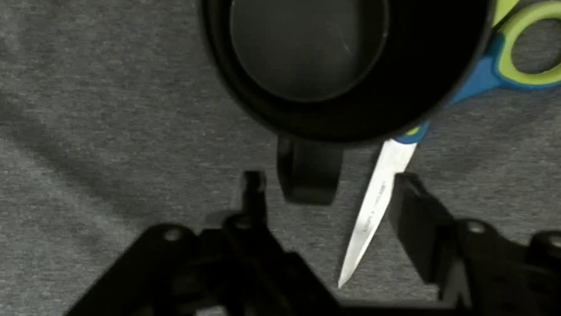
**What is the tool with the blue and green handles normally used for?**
Cutting things

**Identify whichever of the mug at (310, 18) and the spot at (526, 253) lies farther from the camera.**
The mug at (310, 18)

**So how far away from us is the spot at (103, 154) in this picture? Report lengths in inches.**
9.1 in

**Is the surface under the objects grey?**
Yes, the surface under the objects is grey.

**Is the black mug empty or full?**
Empty

**camera to the spot at (527, 120) distance pls
Report lengths in inches.**
9.8 in

**Tell me the distance from the viewpoint to the spot at (306, 91). Report lengths in inches.**
8.9 in

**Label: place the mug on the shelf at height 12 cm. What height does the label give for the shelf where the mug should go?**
The label gives a height of 12 cm.

